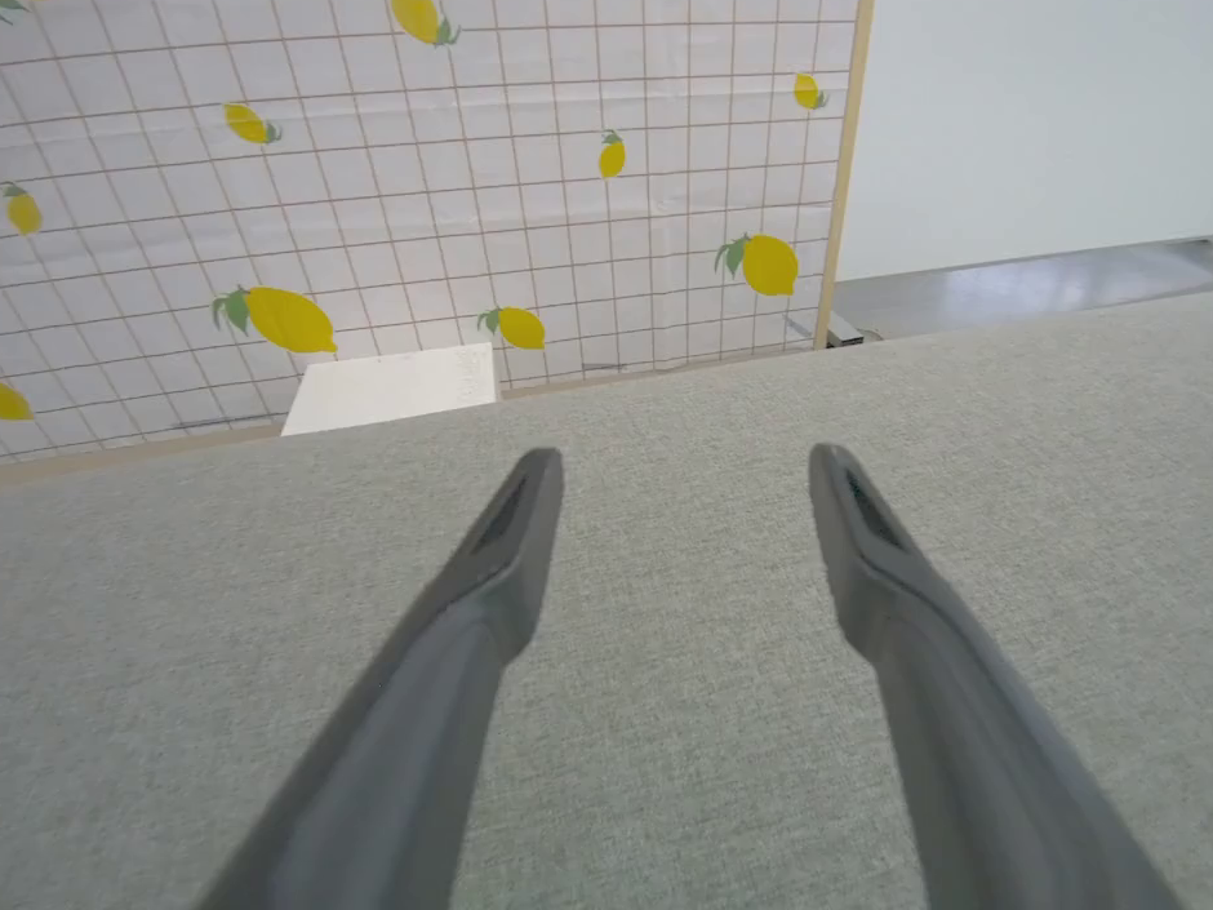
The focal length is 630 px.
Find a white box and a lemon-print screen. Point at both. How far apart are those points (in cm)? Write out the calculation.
White box: at (391, 387), depth: about 71.7 cm
Lemon-print screen: at (290, 173), depth: about 63.2 cm
Offset in the image plane: about 22.5 cm
Depth offset = 71.7 - 63.2 = 8.5 cm
Total distance = sqrt(offset in the image plane^2 + depth offset^2) = sqrt(22.5^2 + 8.5^2) = 24.1 cm
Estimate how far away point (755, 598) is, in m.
0.196
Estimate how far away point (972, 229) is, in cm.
109.4
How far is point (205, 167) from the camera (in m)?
0.608
